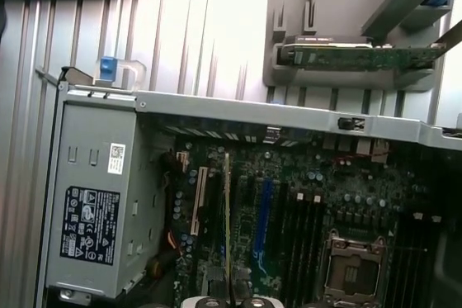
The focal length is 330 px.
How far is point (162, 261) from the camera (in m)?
0.355
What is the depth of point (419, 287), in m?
0.384
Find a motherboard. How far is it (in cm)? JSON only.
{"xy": [334, 221], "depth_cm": 39.6}
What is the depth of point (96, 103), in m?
0.274
